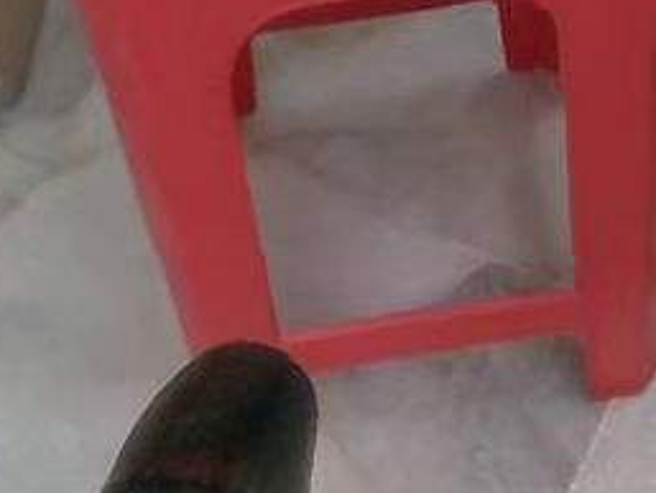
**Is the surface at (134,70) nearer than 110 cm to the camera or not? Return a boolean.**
True

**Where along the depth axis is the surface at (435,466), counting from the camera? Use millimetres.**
The camera is separated from the surface at (435,466) by 762 mm.

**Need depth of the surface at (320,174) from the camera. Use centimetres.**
Seen from the camera, the surface at (320,174) lies at a depth of 92.7 cm.

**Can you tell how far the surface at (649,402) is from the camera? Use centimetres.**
Seen from the camera, the surface at (649,402) lies at a depth of 76.6 cm.

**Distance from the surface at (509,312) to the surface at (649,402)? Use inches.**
Straight-line distance, the surface at (649,402) to the surface at (509,312): 6.9 in.

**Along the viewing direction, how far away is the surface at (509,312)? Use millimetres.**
From the viewpoint of this photo, the surface at (509,312) is 671 mm away.

